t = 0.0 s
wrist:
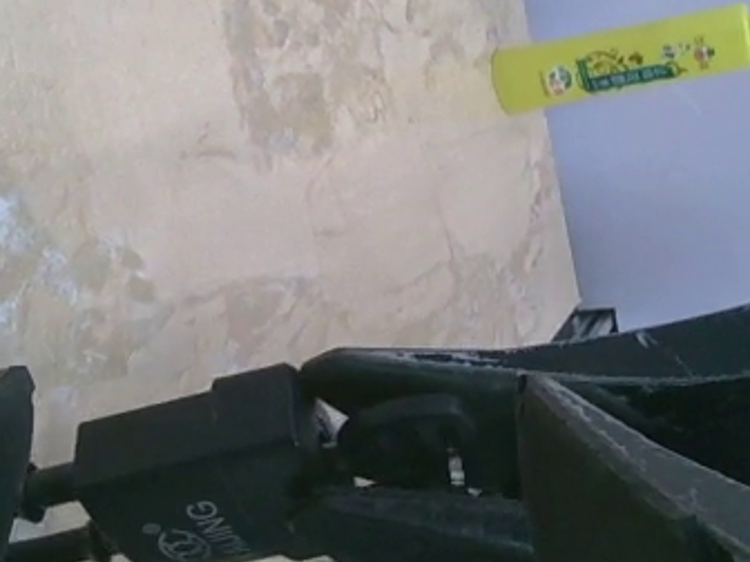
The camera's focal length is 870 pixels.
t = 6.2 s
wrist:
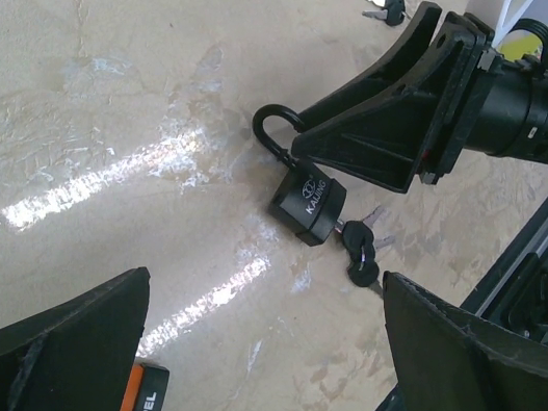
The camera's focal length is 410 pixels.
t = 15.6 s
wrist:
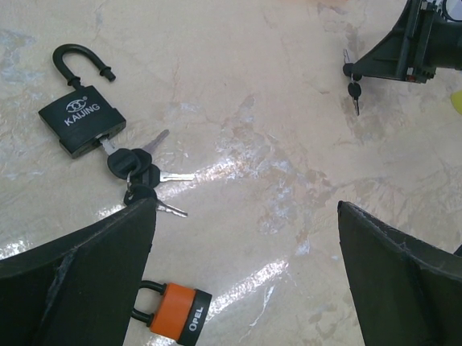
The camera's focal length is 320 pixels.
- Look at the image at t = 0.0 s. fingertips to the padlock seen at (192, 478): 0.031 meters
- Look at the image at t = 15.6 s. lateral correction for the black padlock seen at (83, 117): left by 0.150 meters
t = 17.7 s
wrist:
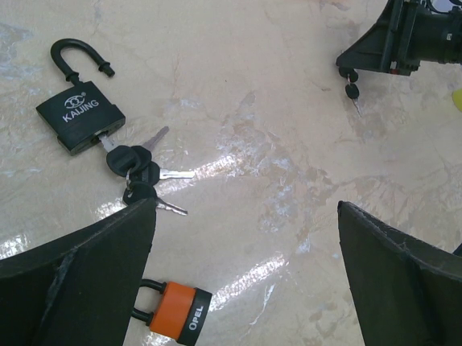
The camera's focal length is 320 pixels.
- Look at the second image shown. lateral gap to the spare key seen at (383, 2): right by 0.114 meters
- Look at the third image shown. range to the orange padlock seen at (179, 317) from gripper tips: 0.179 meters
